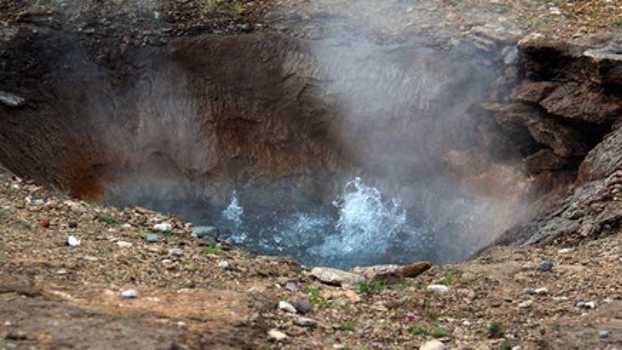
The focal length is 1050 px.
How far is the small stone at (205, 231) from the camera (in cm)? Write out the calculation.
Opposite edges: (191, 232), (219, 232)
True size ≈ 19.3 cm
Apparent size = 219 - 191 = 28 px
Depth = focal length × true size / apparent size = 1050 × 19.3 / 28 = 723.8 cm
